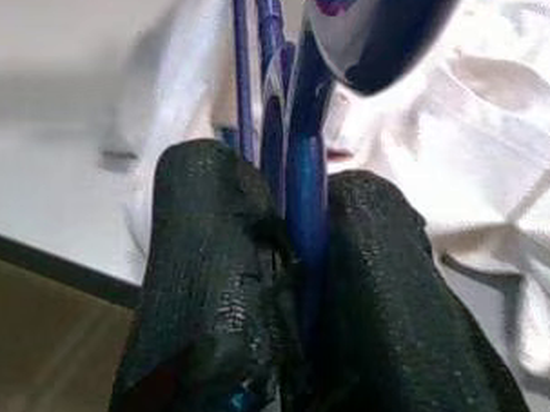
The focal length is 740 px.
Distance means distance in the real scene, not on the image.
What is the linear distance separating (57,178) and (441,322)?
312mm

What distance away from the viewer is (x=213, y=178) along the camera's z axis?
0.261 feet

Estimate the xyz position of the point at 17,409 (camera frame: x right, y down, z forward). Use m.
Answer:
(-0.357, 0.281, 1.033)

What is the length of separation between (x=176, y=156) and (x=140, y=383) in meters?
0.030

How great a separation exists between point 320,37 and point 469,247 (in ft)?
0.806

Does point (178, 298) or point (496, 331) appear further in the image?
point (496, 331)

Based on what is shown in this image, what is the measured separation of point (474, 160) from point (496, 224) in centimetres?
3.0

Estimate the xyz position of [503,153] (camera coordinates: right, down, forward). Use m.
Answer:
(0.092, -0.021, 0.301)

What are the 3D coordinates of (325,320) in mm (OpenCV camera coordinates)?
(5, 11, 72)

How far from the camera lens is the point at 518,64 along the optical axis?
0.343 m

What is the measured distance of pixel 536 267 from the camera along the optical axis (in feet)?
0.911

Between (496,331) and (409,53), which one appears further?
(496,331)

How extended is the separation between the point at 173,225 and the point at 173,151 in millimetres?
14

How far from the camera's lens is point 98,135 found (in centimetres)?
38.5

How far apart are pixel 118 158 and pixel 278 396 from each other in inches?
12.50

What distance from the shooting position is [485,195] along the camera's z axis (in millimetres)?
296

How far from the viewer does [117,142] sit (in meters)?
0.378

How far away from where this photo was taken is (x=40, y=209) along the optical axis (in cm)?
33.4

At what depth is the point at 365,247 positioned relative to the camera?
74 millimetres

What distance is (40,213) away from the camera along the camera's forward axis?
0.332 meters
